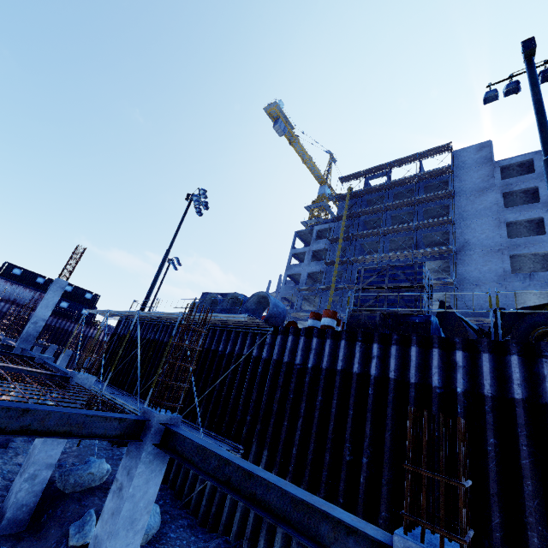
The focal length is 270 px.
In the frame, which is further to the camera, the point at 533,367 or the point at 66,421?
the point at 533,367

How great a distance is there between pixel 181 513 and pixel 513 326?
42.8ft

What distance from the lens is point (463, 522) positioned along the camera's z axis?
2.38m

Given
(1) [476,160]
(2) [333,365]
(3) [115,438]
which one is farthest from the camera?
(1) [476,160]

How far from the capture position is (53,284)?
16.2 m

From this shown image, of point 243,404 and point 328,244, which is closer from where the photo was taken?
point 243,404

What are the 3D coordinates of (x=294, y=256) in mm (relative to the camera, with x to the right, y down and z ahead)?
(3527, -3077, 48031)

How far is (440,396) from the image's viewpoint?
6.46 metres

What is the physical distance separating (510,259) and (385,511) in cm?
3308

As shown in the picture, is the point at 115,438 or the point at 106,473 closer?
the point at 115,438

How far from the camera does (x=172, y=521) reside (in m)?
8.52

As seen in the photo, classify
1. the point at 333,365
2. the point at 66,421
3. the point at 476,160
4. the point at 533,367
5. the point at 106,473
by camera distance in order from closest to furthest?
the point at 66,421, the point at 533,367, the point at 333,365, the point at 106,473, the point at 476,160

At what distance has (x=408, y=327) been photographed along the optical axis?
860cm

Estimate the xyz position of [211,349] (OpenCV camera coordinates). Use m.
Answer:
(-2.80, 3.37, 12.20)

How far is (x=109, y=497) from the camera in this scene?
509 cm

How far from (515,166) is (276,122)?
3995 cm

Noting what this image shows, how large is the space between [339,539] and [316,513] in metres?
0.33

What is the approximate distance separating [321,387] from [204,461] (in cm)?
454

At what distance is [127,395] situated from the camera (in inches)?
536

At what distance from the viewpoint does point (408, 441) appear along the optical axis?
9.37 ft

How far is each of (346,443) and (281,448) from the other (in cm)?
207

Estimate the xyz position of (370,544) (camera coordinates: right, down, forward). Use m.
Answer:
(0.99, 2.79, 2.83)

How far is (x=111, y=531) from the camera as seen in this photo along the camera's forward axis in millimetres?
4676
